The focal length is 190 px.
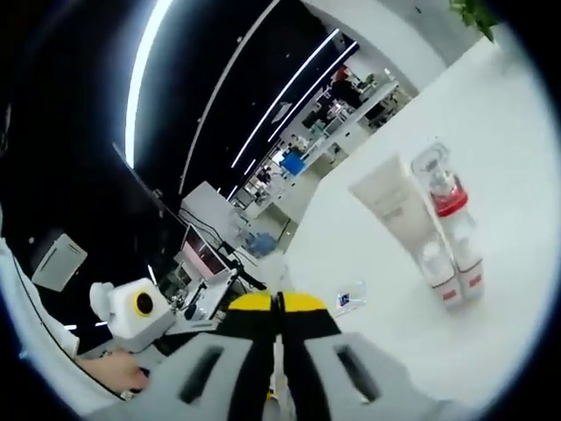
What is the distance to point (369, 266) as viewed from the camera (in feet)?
1.035

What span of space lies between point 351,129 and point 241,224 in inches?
116.21

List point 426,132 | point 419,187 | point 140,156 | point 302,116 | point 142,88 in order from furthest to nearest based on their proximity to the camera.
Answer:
1. point 302,116
2. point 140,156
3. point 142,88
4. point 426,132
5. point 419,187

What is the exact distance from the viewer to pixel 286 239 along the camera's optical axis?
3427 mm

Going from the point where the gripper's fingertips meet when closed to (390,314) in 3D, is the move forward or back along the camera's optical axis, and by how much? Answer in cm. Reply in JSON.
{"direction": "forward", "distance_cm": 7.0}

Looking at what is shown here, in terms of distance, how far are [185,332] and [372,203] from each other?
9.11 inches

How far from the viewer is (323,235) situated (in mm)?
601

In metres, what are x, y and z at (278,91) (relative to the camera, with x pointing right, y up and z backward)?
(-0.013, 2.944, -3.927)

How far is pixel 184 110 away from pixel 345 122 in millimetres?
2565

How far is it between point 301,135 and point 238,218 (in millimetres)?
2909

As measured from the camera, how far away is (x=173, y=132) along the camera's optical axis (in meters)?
2.414

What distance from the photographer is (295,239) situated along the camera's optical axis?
808mm

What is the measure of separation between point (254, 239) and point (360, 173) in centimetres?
324.8

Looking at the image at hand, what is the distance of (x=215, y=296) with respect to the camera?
61.9cm

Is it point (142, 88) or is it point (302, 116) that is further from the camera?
point (302, 116)

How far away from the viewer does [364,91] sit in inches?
109.12

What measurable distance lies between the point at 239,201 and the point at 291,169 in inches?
104.93

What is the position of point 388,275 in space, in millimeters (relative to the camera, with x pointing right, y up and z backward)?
(185, -112, -256)

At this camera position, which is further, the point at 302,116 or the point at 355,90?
the point at 302,116

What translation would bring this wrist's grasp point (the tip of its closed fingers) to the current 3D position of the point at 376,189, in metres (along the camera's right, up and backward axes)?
(0.075, 0.074, -0.018)

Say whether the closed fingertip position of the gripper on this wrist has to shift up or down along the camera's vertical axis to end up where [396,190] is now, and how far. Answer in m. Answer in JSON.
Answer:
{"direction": "up", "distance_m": 0.072}

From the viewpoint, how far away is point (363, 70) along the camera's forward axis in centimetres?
338.8

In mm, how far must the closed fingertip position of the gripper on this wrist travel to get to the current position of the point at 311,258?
438

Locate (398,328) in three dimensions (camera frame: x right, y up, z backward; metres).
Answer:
(0.159, -0.159, -0.168)

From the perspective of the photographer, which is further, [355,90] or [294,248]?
[355,90]

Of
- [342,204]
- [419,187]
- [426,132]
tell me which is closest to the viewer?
[419,187]

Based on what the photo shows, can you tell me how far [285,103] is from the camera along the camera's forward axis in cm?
471.3
